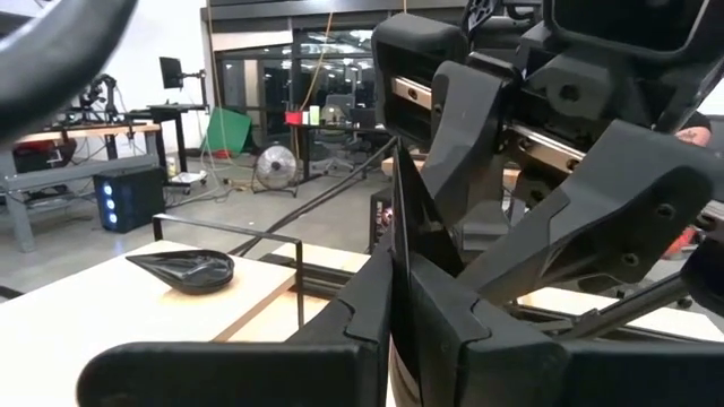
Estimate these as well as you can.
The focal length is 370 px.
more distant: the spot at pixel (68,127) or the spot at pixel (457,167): spot at pixel (68,127)
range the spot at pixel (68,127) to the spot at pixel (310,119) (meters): 2.21
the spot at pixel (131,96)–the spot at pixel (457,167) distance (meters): 4.58
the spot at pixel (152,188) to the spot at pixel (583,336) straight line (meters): 3.58
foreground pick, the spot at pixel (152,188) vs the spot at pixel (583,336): spot at pixel (583,336)
